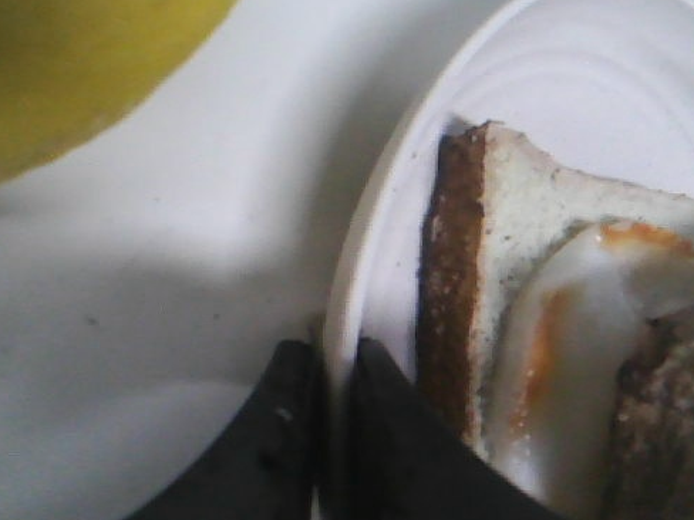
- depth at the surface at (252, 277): 14.0 cm
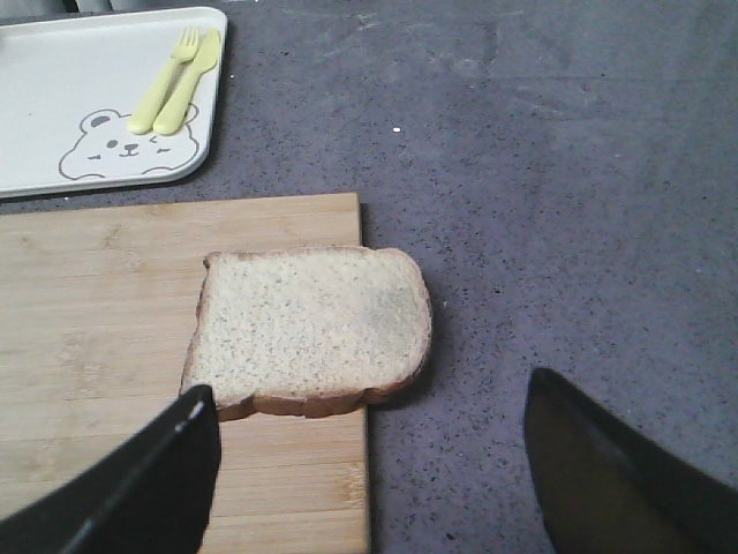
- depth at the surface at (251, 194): 44.3 cm
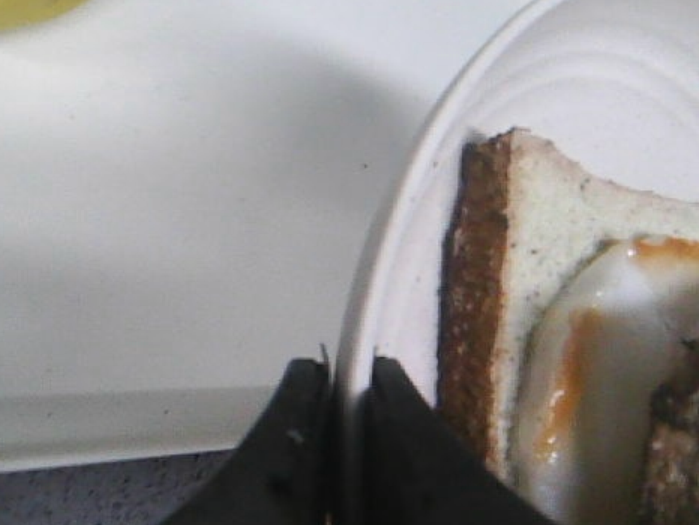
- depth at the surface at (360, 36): 35.3 cm
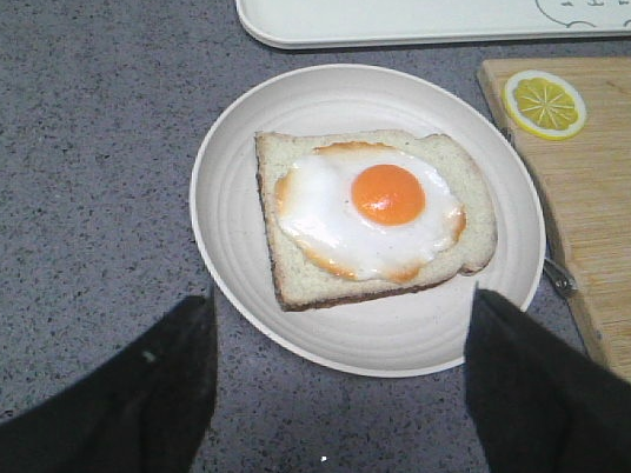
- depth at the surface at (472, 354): 10.9 cm
